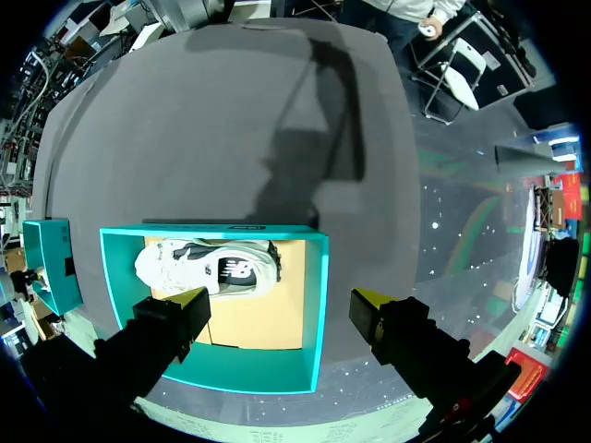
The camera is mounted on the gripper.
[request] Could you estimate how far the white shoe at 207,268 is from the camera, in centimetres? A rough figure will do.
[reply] Depth: 27 cm.
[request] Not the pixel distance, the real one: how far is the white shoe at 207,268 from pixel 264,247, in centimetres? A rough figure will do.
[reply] Just about 10 cm.
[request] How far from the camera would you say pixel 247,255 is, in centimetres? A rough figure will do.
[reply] Around 28 cm.
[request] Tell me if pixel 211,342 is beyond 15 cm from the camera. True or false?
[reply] True
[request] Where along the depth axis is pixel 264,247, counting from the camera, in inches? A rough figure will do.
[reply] 13 in, roughly.
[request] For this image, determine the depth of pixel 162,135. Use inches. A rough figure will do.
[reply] Estimated at 14 in.
